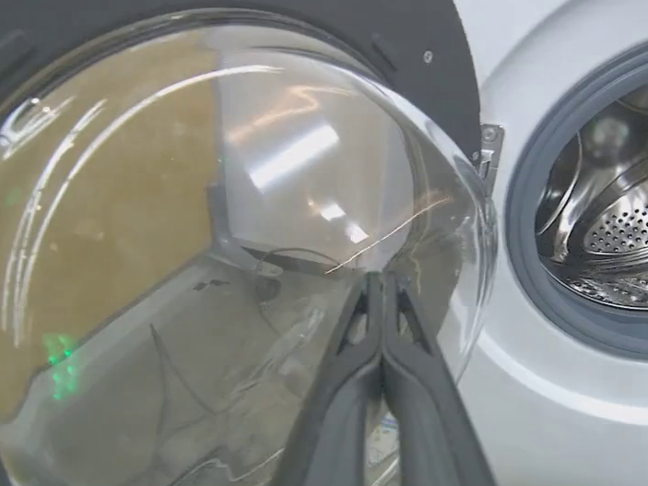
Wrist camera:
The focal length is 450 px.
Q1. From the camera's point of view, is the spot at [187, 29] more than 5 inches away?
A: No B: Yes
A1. B

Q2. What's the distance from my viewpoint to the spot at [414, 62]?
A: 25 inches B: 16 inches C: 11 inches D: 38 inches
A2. C

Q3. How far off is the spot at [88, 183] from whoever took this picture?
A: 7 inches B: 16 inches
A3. A

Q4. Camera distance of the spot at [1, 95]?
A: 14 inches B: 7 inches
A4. B

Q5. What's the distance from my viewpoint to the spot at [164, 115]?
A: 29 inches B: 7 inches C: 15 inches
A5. B

